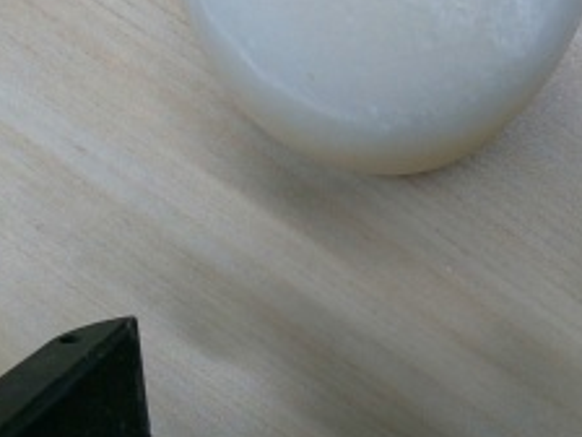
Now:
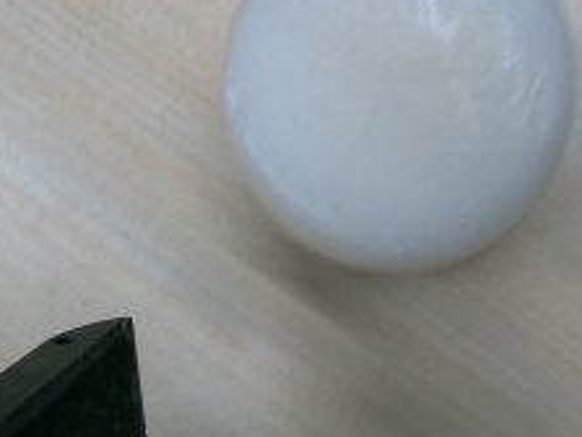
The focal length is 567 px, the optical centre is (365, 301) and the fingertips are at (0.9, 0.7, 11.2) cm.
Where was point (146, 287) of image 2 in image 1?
[107, 208]
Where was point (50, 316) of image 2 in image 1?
[1, 242]
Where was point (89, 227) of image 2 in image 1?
[39, 140]
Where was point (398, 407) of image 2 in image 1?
[396, 340]
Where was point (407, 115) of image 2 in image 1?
out of view
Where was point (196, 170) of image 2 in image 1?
[157, 70]
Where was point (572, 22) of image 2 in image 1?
out of view
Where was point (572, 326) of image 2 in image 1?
out of view
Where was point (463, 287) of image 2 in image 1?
[464, 199]
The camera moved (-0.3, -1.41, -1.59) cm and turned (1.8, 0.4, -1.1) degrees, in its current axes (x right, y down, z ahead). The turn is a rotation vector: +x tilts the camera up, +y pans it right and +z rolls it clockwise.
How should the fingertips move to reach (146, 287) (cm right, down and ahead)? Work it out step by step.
In image 1: (107, 208)
Lens distortion: small
Corrected for the turn = (107, 208) rotated by (-1.8, -0.4, 1.1) degrees = (105, 221)
Parallax in y = 221 - 287 = -66 px
Pixels from centre = 221 - 301 = -80 px
Depth = (focal length * move down - pixels from centre * move ahead) / parallax = (567 * (-1.41) - (-80) * (-1.59)) / (-66) = (-799.47 - 127.2) / (-66) = -926.67 / (-66) = 14.0 cm
Right of the camera = (x - centre x) * depth / focal length = (146 - 365) * 14.0 / 567 = -5.4 cm
Down from the camera = (y - centre y) * depth / focal length = (287 - 301) * 14.0 / 567 = -0.3 cm
Offset = (right, down, depth) - fingertips = (-5.4, -0.3, 14.0) - (0.9, 0.7, 11.2) = (-6.3, -1.0, 2.8) cm
Between the fingers? no
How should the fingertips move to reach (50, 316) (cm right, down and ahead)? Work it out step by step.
In image 1: (1, 242)
Lens distortion: small
Corrected for the turn = (1, 242) rotated by (-1.8, -0.4, 1.1) degrees = (-2, 253)
Parallax in y = 253 - 316 = -63 px
Pixels from centre = 253 - 301 = -48 px
Depth = (focal length * move down - pixels from centre * move ahead) / parallax = (567 * (-1.41) - (-48) * (-1.59)) / (-63) = (-799.47 - 76.32) / (-63) = -875.79 / (-63) = 13.9 cm
Right of the camera = (x - centre x) * depth / focal length = (50 - 365) * 13.9 / 567 = -7.7 cm
Down from the camera = (y - centre y) * depth / focal length = (316 - 301) * 13.9 / 567 = 0.4 cm
Offset = (right, down, depth) - fingertips = (-7.7, 0.4, 13.9) - (0.9, 0.7, 11.2) = (-8.6, -0.3, 2.7) cm
Between the fingers? no
